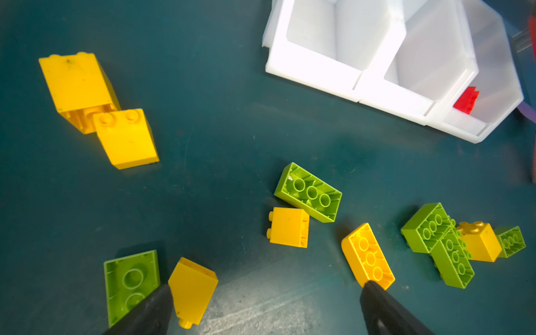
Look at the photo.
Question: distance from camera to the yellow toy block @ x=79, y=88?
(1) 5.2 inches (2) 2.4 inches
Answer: 1

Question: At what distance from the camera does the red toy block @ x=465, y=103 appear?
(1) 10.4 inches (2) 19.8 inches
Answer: 1

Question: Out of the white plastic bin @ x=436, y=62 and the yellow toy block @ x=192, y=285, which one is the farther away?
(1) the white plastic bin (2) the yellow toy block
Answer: 1

